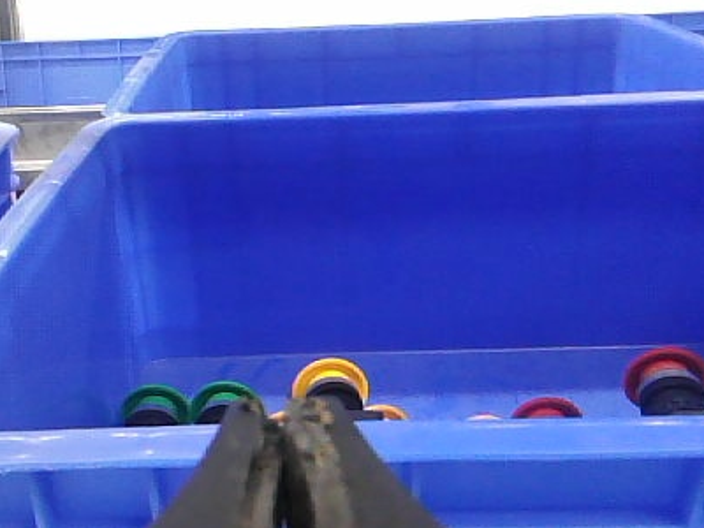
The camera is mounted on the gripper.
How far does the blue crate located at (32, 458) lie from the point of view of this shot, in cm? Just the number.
20.3
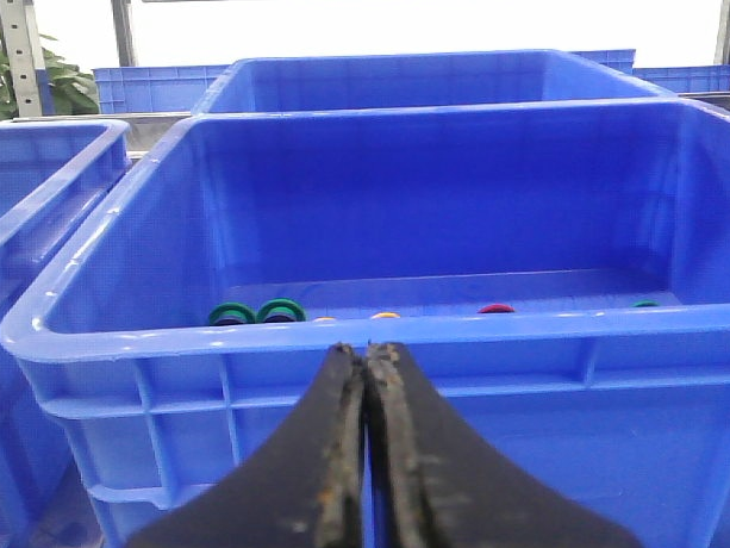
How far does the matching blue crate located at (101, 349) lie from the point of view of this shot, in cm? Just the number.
20.1
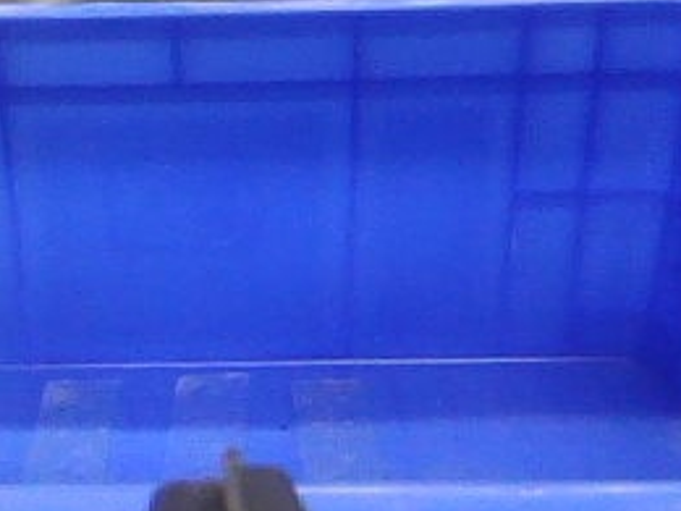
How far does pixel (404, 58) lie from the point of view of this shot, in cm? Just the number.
49.1
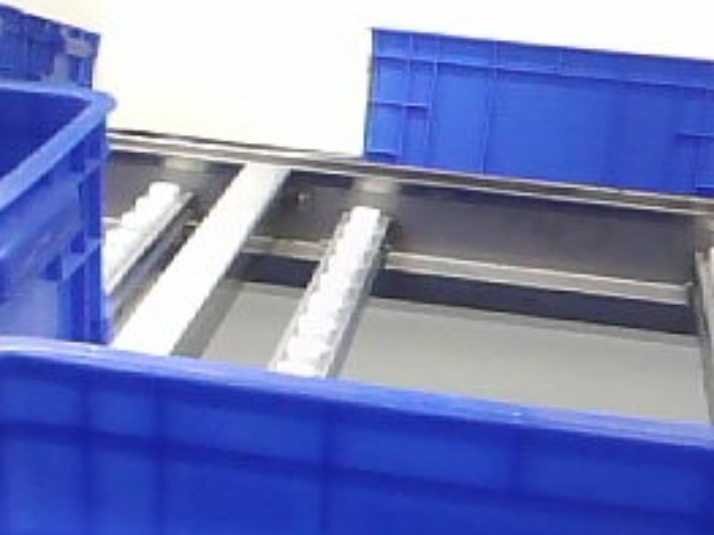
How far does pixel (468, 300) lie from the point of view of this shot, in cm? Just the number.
111.8
